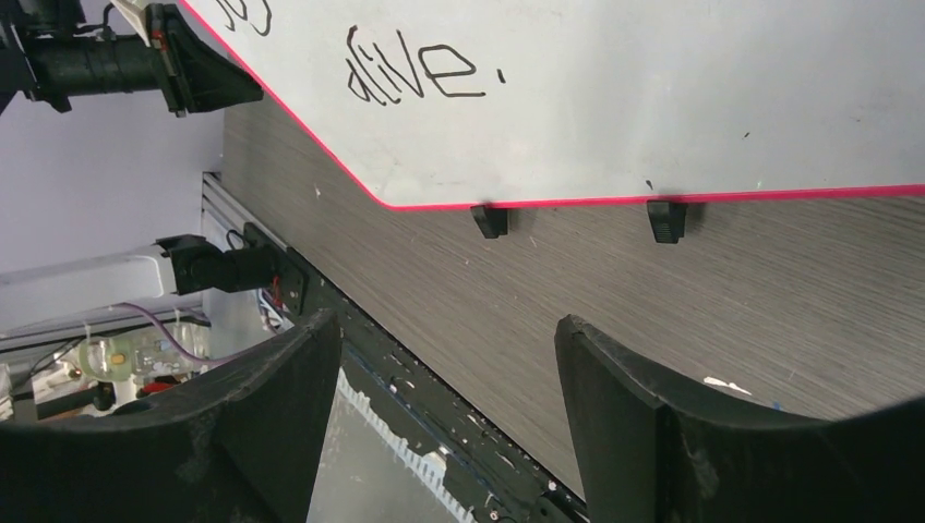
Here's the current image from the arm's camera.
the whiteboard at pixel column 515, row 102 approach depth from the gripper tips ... 0.16 metres
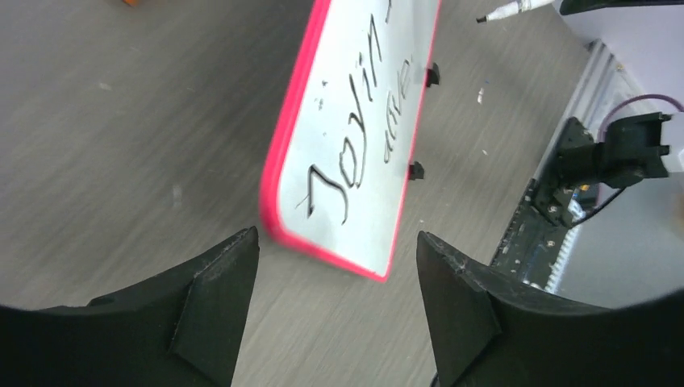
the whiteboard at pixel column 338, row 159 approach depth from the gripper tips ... 0.06 metres
